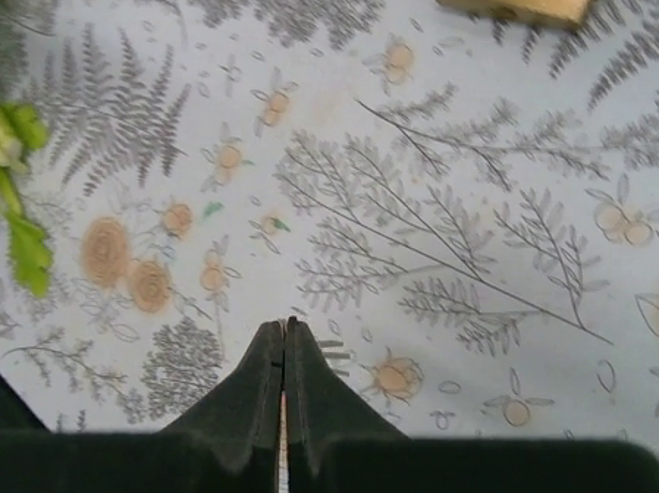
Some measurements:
Question: Report the depth value at the spot at column 15, row 427. (Unit: meters)
Answer: 0.348 m.

Question: Which is nearer to us in this shot, the spot at column 286, row 222 or the spot at column 150, row 50?
Answer: The spot at column 286, row 222.

Question: Find the depth of the spot at column 330, row 100. (Unit: meters)
Answer: 0.260 m.

Question: Can you tell how far the spot at column 125, row 5 is from the camera, in meters?
Answer: 0.327 m.

Question: How much distance separates the camera from the spot at column 285, row 241, in meters?
Answer: 0.266 m.

Question: 0.1 m: is the spot at column 473, row 369 farther than that from the camera? (yes/no)
Answer: Yes.

